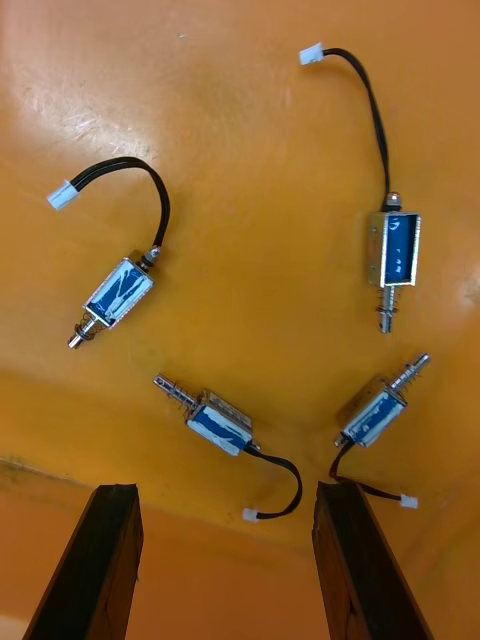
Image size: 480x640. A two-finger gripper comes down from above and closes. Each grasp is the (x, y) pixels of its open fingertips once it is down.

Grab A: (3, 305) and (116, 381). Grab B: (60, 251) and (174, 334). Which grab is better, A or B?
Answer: B

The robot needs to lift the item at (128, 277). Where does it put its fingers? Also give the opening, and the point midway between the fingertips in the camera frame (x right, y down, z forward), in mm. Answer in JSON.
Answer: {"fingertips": [[81, 253], [184, 281]], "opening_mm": 45, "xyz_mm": [-41, -18, 166]}

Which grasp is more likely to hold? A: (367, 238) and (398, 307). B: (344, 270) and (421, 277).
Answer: B

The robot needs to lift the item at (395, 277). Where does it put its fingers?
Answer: [[342, 263], [428, 262]]

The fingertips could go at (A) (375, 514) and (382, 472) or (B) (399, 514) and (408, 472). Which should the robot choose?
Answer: B

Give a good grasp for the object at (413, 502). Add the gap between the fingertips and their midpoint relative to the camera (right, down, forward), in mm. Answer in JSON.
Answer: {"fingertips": [[390, 528], [412, 456]], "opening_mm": 48, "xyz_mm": [92, 99, 209]}

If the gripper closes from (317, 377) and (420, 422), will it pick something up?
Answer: Yes

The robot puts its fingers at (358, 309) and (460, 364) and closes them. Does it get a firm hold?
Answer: No

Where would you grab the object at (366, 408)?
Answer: [[325, 397], [396, 427]]

